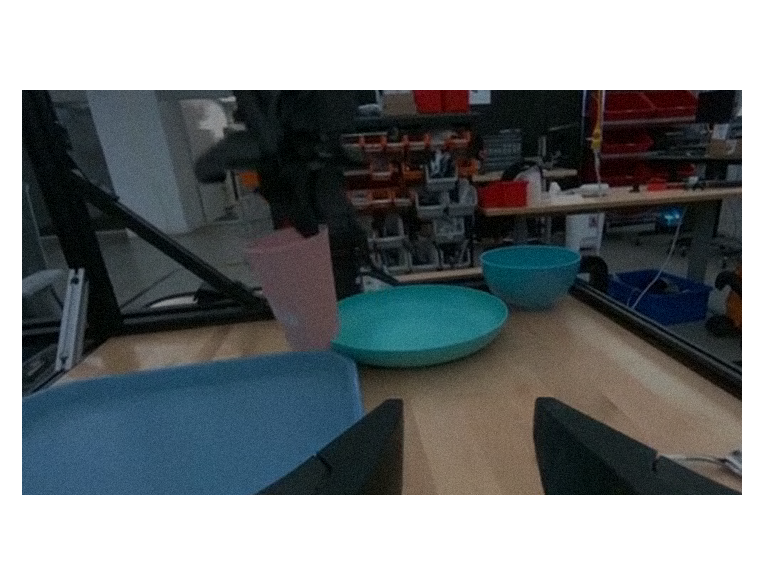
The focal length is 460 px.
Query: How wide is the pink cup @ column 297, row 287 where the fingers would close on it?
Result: That'd be about 70 mm.
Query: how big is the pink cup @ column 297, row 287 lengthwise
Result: around 126 mm
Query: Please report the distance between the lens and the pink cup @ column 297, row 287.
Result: Approximately 436 mm.
